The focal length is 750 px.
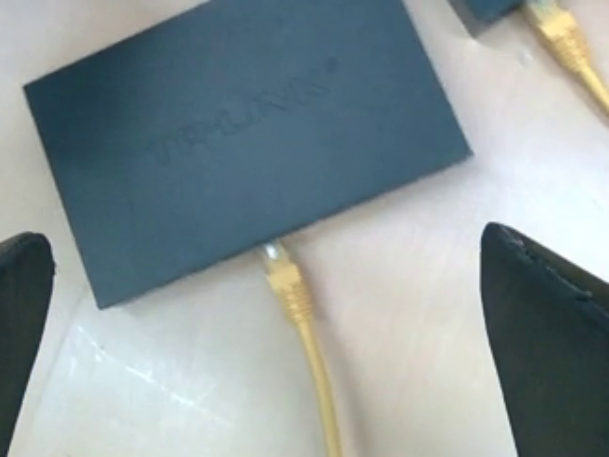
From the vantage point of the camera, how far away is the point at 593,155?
295 mm

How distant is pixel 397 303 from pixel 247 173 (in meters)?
0.080

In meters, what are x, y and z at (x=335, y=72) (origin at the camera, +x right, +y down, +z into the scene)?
(0.012, -0.061, 0.285)

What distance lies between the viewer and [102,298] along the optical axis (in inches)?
11.61

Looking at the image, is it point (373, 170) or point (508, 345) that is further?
point (373, 170)

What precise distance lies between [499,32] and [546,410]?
21.7cm

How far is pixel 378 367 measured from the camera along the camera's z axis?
0.304 m

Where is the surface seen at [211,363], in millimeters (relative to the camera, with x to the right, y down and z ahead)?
(-39, 55, 313)

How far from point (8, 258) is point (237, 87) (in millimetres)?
173

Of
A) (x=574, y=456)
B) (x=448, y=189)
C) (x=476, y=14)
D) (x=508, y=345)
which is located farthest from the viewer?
(x=448, y=189)

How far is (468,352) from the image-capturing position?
0.300m

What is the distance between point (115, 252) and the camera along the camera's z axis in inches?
11.59

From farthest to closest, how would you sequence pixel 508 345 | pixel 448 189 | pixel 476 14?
pixel 448 189, pixel 476 14, pixel 508 345

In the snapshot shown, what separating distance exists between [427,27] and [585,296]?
218mm

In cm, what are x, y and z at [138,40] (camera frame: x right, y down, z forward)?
(-6.7, -7.6, 29.4)

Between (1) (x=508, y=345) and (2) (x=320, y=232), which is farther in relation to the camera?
(2) (x=320, y=232)

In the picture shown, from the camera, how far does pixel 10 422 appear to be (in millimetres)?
132

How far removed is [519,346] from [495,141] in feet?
0.604

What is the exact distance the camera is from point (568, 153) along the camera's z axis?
29.7 centimetres

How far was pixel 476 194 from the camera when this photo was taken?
0.987 feet

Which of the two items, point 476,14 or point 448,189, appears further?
point 448,189

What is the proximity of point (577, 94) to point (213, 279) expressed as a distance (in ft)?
0.547

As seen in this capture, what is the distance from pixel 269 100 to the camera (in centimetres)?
28.8
